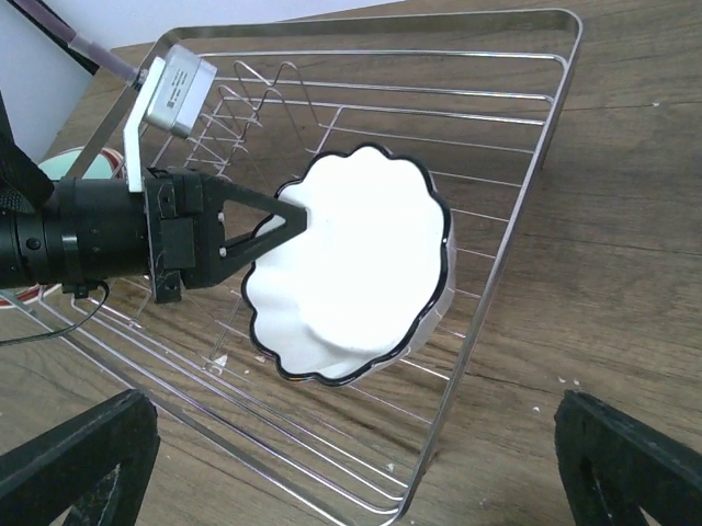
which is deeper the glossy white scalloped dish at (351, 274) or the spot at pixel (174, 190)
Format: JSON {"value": "glossy white scalloped dish at (351, 274)"}
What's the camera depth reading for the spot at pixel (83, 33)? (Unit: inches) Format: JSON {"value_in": 29}
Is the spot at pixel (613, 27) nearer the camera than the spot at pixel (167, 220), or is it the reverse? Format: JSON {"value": "spot at pixel (167, 220)"}
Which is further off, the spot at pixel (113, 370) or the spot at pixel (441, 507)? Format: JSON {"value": "spot at pixel (113, 370)"}
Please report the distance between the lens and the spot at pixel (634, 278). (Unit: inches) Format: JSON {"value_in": 11}
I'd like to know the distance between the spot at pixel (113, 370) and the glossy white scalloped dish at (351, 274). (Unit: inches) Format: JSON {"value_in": 12}
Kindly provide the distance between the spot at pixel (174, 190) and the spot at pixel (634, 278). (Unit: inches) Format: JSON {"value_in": 11}
